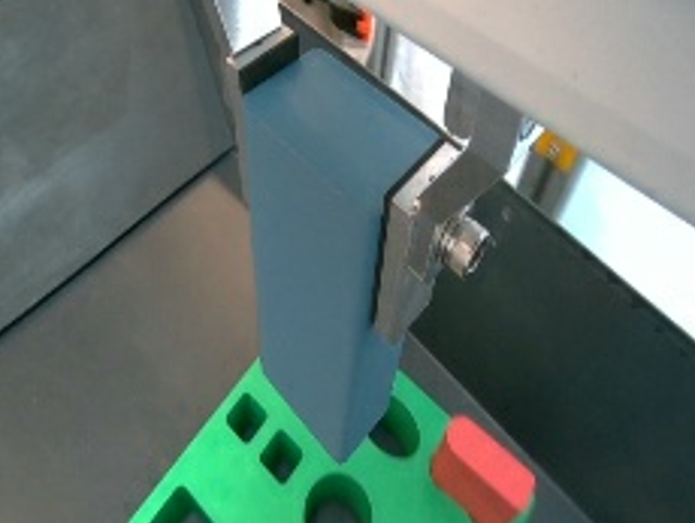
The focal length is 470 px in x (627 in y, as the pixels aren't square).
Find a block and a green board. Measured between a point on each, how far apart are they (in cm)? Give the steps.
Block: pixel (472, 467), depth ≈ 32.3 cm
Green board: pixel (255, 470), depth ≈ 37.2 cm
Gap across the image ≈ 15.5 cm
Depth gap = 37.2 - 32.3 = 4.9 cm
Straight-line distance = √(gap across the image² + depth gap²) = √(15.5² + 4.9²) = 16.3 cm
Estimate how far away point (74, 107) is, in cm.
49.8
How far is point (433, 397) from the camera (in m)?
0.46
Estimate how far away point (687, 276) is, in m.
0.50
